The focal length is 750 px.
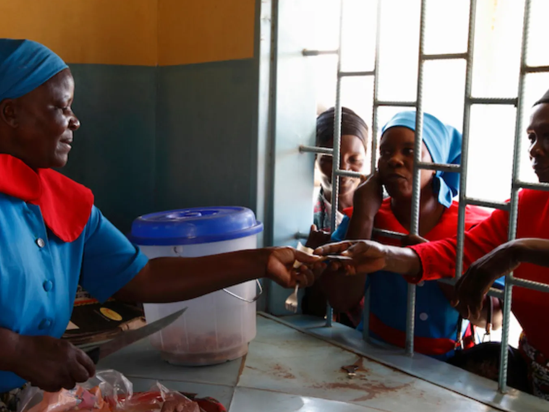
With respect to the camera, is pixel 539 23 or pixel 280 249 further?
pixel 539 23

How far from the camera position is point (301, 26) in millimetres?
2780

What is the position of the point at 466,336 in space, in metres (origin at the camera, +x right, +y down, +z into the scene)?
(0.71, 0.48, 2.79)

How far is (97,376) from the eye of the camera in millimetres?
1971

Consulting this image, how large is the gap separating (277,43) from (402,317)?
41.9 inches

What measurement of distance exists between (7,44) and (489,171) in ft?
9.79

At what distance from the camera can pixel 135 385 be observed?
6.99ft

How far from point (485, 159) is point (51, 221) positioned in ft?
9.23

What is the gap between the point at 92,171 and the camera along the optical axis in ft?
10.7

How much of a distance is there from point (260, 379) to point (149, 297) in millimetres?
407

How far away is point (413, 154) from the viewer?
234 centimetres

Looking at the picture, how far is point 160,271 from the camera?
214cm

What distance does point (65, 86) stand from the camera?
1.82 meters

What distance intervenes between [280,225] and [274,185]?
16 centimetres

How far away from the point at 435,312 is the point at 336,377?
0.49m

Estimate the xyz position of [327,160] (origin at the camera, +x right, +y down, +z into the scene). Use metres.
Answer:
(0.22, -0.19, 3.13)

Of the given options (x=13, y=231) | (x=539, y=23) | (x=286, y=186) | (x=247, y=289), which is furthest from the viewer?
(x=539, y=23)

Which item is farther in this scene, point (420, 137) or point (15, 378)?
point (420, 137)

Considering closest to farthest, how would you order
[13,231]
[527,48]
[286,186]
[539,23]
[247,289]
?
1. [13,231]
2. [527,48]
3. [247,289]
4. [286,186]
5. [539,23]

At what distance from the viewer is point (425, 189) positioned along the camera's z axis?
2.57 metres

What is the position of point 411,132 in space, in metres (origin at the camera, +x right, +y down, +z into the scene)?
(0.44, -0.24, 2.45)

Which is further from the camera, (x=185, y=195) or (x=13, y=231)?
(x=185, y=195)

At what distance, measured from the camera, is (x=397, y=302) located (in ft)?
8.33
